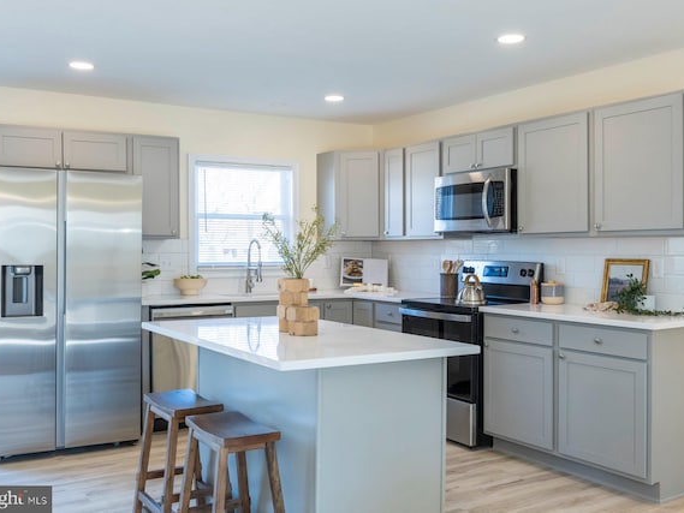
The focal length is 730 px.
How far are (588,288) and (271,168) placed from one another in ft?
9.37

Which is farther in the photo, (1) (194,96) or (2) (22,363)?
(1) (194,96)

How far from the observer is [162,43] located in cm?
401

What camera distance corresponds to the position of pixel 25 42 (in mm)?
4014

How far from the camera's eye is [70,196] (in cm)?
462

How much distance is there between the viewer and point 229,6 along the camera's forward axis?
134 inches

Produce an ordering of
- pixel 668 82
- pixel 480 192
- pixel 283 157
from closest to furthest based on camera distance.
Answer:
pixel 668 82
pixel 480 192
pixel 283 157

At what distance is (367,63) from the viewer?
14.6 feet

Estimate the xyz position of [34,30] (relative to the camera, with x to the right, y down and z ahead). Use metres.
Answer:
(-1.60, -1.17, 3.80)

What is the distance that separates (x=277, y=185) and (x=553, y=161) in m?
2.58

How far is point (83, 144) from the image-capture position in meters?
5.13

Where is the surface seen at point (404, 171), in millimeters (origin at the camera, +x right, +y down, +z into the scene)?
(500, -682, 5794)

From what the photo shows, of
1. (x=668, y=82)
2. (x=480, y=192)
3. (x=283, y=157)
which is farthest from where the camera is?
(x=283, y=157)

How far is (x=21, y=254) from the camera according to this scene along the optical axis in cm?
449

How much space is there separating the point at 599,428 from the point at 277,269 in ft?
10.2

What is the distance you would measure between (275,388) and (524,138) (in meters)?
2.55

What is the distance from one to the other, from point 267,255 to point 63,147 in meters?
1.88

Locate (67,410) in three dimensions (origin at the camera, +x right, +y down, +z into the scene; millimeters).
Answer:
(-1742, 978, 4645)

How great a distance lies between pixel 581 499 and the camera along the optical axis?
3783 mm

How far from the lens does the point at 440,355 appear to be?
2776 millimetres

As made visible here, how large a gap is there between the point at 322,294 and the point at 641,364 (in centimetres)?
270

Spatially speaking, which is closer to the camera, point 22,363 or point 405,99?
point 22,363
